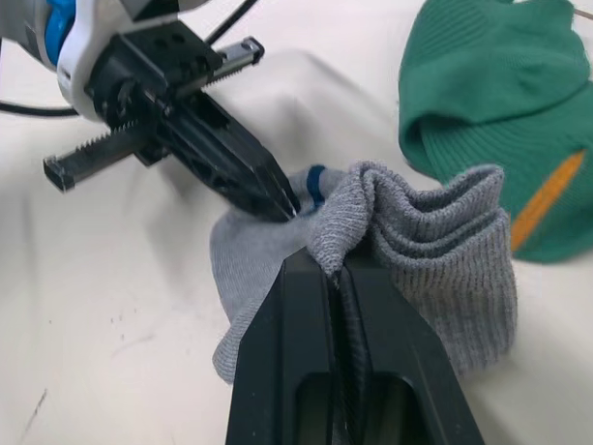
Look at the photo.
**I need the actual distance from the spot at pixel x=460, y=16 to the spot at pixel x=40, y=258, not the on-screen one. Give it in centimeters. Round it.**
Approximately 27 cm

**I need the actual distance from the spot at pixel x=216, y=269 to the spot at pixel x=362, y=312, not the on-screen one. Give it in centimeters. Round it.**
Approximately 12 cm

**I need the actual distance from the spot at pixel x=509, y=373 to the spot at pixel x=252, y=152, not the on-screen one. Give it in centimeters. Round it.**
Approximately 13 cm

